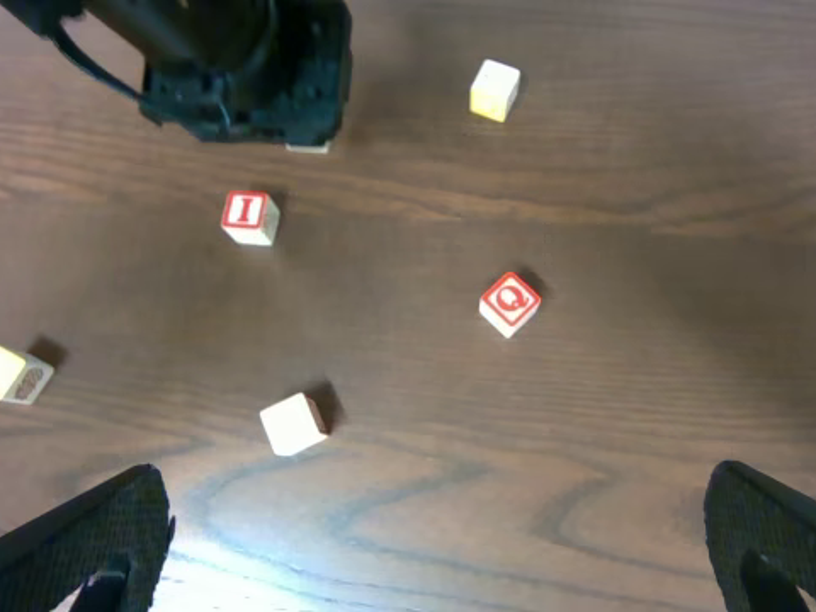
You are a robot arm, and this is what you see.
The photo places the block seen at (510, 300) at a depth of 0.37 m.
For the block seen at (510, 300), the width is 0.03 m.
